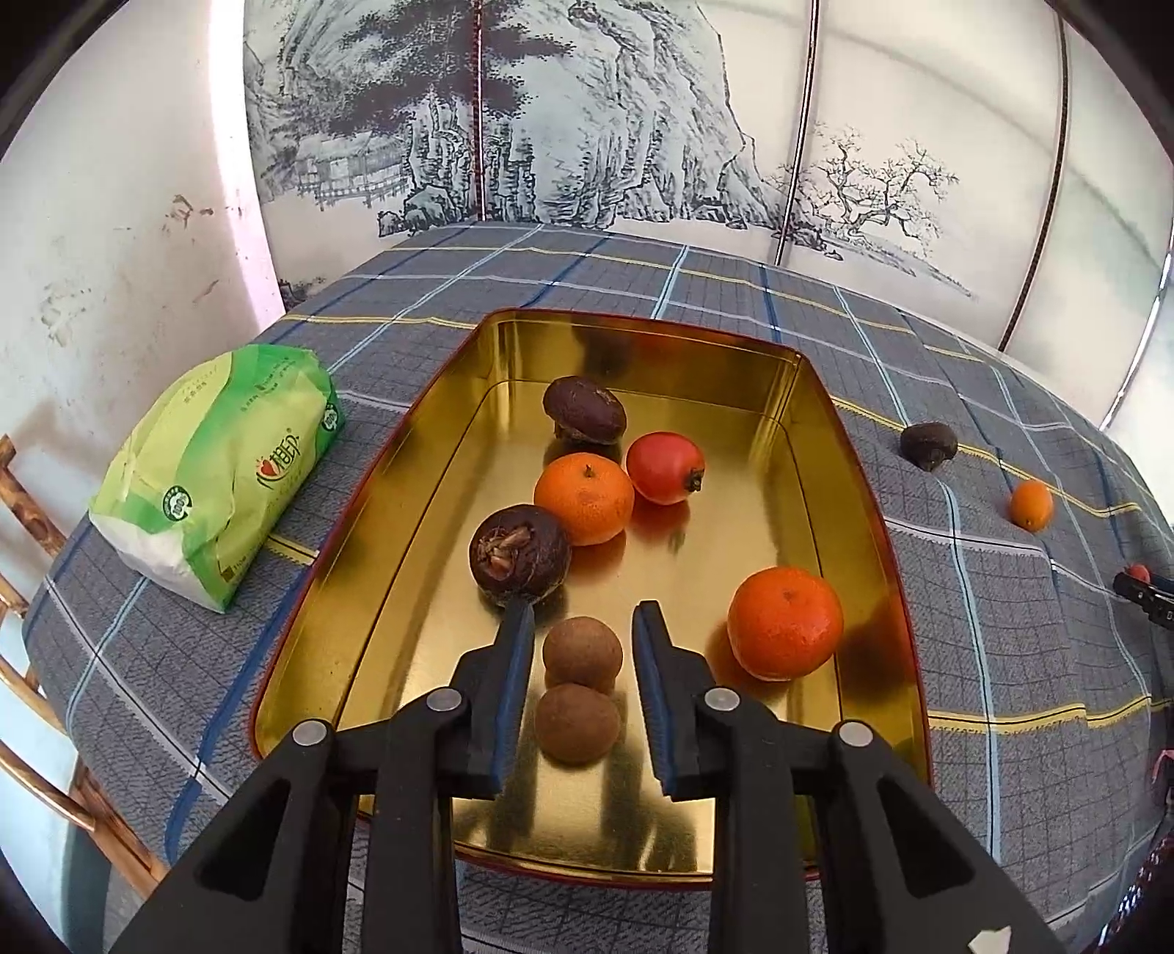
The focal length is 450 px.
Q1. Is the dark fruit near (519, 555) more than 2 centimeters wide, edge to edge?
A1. yes

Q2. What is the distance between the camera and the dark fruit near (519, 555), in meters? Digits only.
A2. 0.147

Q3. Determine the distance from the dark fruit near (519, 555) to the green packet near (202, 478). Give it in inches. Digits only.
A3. 5.6

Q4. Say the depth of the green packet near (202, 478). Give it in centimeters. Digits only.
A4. 13.9

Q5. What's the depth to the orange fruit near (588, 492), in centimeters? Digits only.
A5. 16.5

